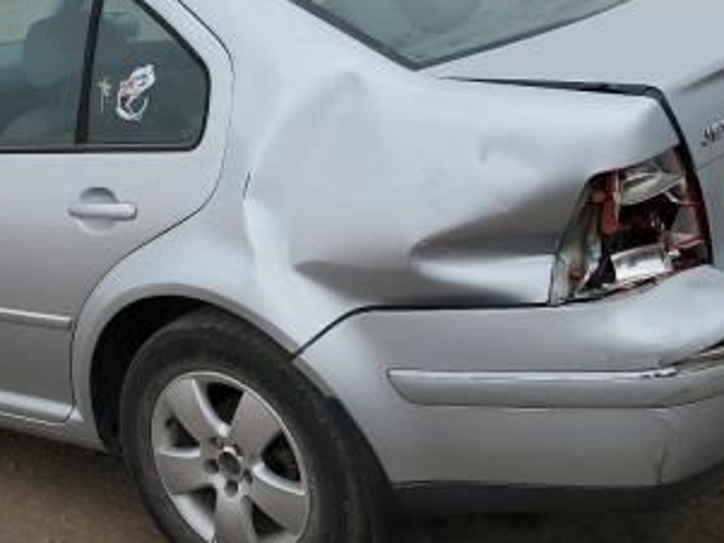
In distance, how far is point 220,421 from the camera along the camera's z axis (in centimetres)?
309

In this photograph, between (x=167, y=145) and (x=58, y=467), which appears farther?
(x=58, y=467)

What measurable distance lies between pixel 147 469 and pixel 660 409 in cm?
129

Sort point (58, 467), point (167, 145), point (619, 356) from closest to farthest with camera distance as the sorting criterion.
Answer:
point (619, 356), point (167, 145), point (58, 467)

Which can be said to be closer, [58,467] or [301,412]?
[301,412]

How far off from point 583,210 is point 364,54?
0.61 m

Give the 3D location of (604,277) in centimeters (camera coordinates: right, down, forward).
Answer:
(46, 1, 261)

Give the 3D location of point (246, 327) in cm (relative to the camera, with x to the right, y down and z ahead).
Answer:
(-25, 12, 293)

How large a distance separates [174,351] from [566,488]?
924 mm

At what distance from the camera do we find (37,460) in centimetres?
416

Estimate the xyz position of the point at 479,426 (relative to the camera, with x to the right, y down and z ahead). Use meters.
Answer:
(0.23, 0.31, 2.72)

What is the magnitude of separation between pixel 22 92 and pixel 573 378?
166cm

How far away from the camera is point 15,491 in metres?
3.97

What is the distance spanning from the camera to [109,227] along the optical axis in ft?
10.2

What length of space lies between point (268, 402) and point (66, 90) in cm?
99

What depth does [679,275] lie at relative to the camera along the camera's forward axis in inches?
104

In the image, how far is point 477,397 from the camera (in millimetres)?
2703

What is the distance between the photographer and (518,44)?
3001 millimetres

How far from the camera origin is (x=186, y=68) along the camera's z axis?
3.07 meters

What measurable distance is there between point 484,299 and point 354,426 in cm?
42

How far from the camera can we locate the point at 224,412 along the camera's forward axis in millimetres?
3108

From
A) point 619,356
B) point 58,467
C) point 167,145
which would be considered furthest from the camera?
point 58,467

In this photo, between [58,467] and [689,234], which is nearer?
[689,234]
